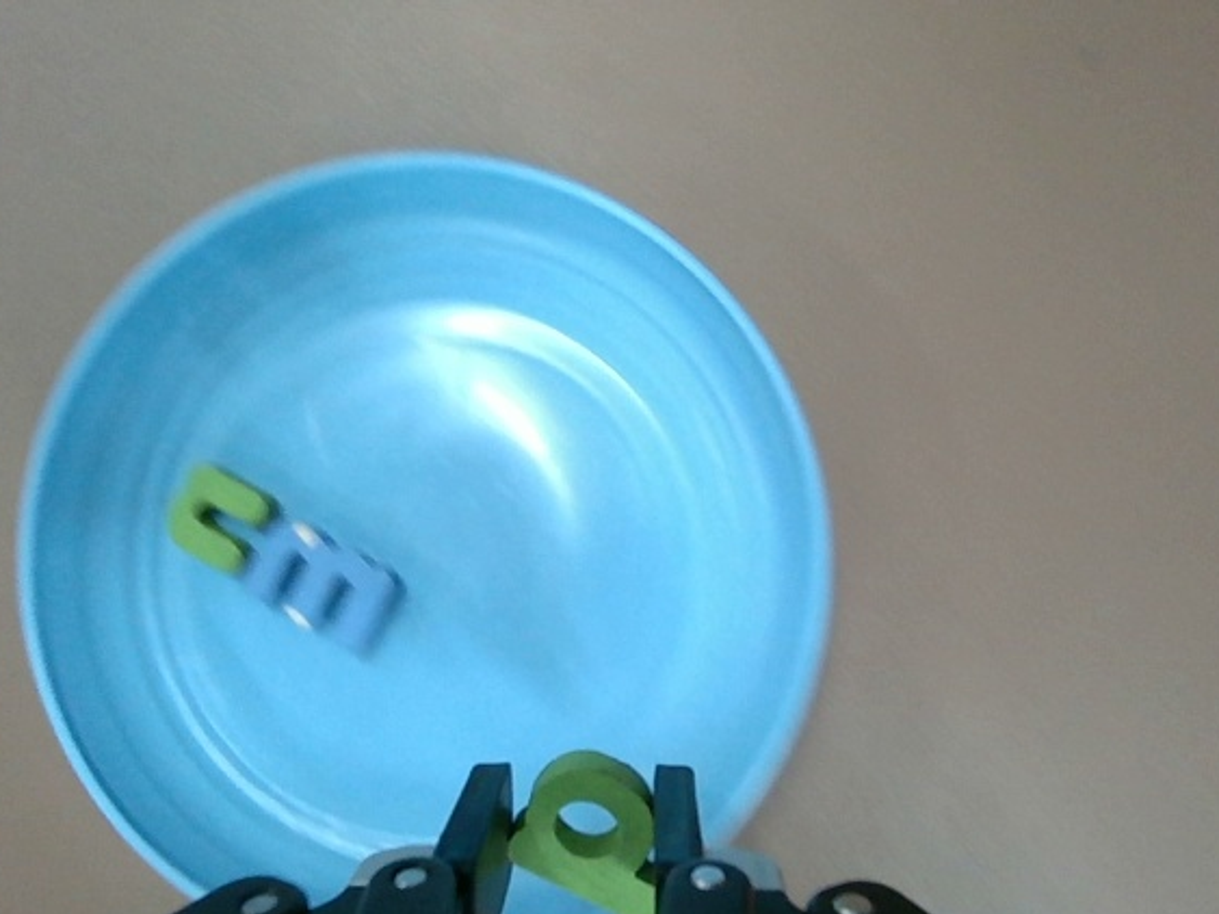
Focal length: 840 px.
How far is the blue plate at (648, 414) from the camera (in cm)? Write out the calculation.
Physical span ≈ 19.6 cm
Opposite edges: (17, 572), (818, 464)
Span in pixels = √((818 - 17)² + (572 - 464)²) = 808 px
Depth = focal length · physical span / span in pixels = 840 · 19.6 / 808 = 20.4 cm
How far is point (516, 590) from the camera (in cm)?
22.4
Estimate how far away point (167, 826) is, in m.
0.209
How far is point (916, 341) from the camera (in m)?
0.227
